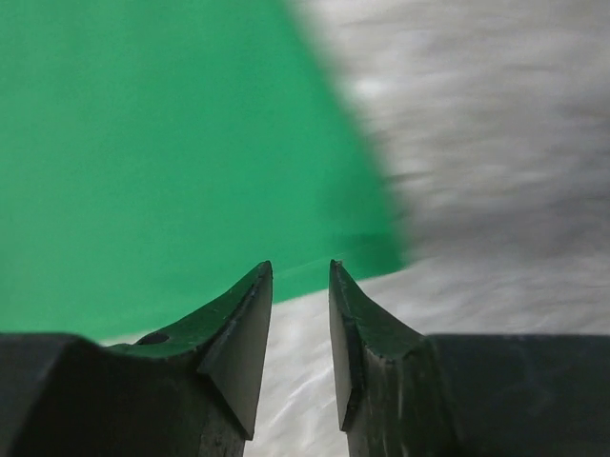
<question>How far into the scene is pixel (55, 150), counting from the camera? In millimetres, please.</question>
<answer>about 218 mm</answer>
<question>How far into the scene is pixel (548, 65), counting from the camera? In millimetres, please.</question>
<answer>about 154 mm</answer>
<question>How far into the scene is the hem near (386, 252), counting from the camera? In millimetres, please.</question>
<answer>about 193 mm</answer>
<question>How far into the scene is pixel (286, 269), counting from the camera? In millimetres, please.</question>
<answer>about 208 mm</answer>
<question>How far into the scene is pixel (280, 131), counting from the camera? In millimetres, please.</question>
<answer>about 188 mm</answer>
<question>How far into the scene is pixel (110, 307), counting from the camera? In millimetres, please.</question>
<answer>about 245 mm</answer>
